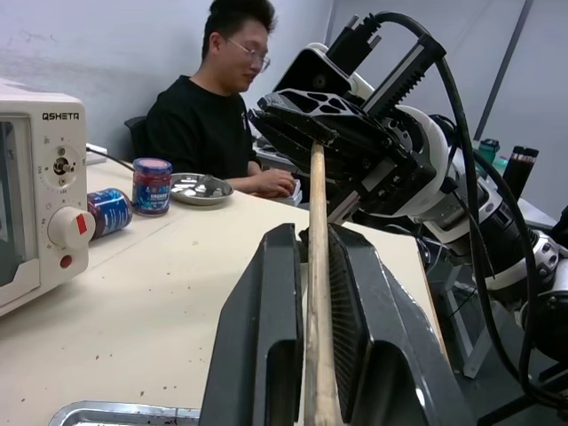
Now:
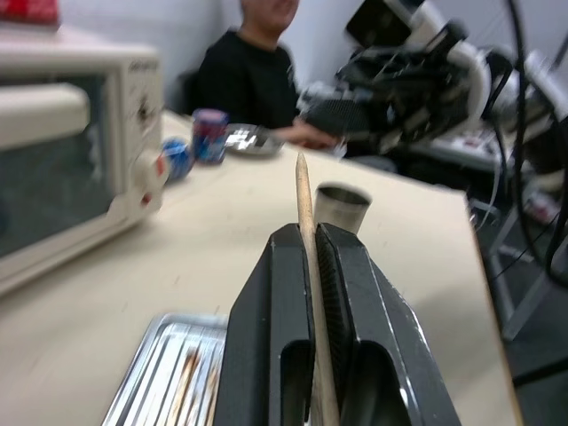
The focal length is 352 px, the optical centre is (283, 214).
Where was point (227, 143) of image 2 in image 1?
[172, 192]
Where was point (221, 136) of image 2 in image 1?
[165, 185]
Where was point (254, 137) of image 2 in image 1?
[202, 185]
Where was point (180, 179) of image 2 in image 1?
[116, 233]
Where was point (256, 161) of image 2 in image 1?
[206, 209]
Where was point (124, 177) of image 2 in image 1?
[37, 239]
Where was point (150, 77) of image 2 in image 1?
[69, 128]
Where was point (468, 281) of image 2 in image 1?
hidden
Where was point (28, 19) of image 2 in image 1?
out of view
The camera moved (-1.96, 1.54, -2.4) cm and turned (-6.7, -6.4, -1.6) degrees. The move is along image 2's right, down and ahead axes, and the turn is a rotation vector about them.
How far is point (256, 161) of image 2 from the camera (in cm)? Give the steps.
Same point in image 1: (206, 209)
Lens distortion: small
With the camera's turn undone = (206, 209) rotated by (6.7, 6.4, 1.6) degrees = (247, 166)
Shift in x = 247 - 256 = -9 px, too small to triangulate
Estimated depth ≈ 68.2 cm
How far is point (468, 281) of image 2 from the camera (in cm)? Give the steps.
Same point in image 1: hidden, so can't triangulate
Estimated depth ≈ 44.2 cm
